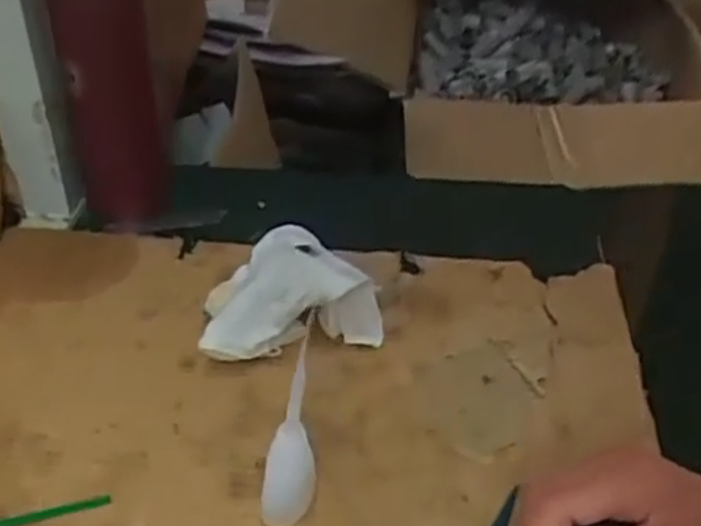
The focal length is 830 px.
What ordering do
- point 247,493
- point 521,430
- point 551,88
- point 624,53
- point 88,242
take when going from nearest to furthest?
1. point 247,493
2. point 521,430
3. point 88,242
4. point 551,88
5. point 624,53

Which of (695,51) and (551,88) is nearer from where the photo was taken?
(551,88)

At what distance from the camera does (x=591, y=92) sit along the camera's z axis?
1713 millimetres

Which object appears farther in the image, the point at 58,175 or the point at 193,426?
the point at 58,175

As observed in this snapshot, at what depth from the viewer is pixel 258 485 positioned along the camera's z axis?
0.446 meters

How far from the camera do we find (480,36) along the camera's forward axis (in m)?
1.789

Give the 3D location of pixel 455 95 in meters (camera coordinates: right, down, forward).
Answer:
(0.180, -0.288, 1.465)

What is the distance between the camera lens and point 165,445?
0.462 metres

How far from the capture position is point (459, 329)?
554 mm

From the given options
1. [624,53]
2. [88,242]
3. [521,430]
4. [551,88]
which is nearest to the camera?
[521,430]

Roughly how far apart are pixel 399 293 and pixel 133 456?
218 mm

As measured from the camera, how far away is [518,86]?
5.079ft

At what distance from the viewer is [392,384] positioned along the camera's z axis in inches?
20.26

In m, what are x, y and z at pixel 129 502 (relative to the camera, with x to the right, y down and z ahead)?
(-0.118, 0.128, 0.430)

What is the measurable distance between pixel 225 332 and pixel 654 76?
152.4 centimetres

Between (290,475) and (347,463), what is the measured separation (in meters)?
0.067

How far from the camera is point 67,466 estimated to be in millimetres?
442

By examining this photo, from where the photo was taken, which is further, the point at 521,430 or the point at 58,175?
the point at 58,175

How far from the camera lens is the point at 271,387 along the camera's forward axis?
0.505 meters

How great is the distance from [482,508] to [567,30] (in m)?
1.511

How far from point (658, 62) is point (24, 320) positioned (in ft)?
5.156

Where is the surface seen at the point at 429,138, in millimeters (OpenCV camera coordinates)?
(116, -184, 1259)

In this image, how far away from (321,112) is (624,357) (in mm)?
847
